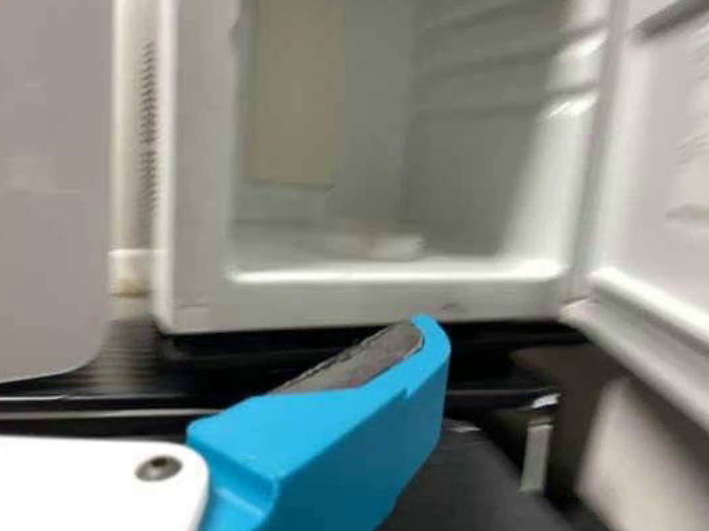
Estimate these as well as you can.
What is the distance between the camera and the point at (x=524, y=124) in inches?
About 19.1 in from the camera.
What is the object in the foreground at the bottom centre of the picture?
A blue gripper finger
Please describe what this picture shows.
A blue gripper finger with a dark pad is in front of a pale, fridge-like appliance whose door stands open on the right, resting on a dark surface.
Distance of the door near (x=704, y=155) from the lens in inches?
The door near (x=704, y=155) sits about 11.6 in away.
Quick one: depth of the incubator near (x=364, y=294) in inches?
It's about 15.3 in away.
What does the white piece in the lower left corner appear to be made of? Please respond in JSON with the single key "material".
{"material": "plastic"}
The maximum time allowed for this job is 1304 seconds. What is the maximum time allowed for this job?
1304 seconds
